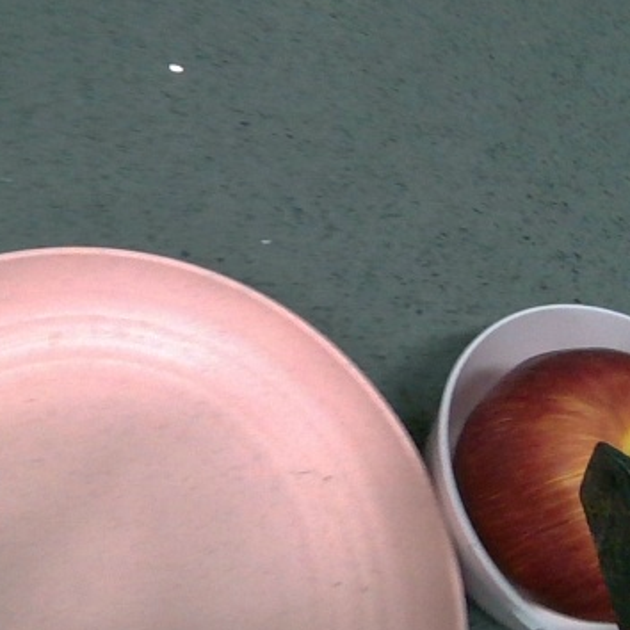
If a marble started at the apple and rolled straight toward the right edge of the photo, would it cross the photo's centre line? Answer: no
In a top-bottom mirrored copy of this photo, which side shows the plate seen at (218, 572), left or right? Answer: left
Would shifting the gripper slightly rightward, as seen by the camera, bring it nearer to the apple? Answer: yes
